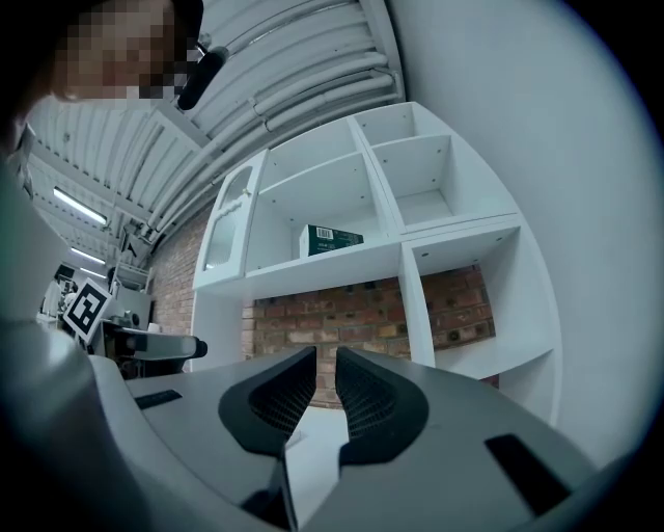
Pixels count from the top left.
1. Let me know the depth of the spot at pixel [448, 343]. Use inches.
approximately 16.3 inches
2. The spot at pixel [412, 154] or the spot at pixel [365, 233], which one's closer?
the spot at pixel [412, 154]
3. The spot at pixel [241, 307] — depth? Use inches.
approximately 26.5 inches
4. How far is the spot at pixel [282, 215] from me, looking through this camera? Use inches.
approximately 24.8 inches
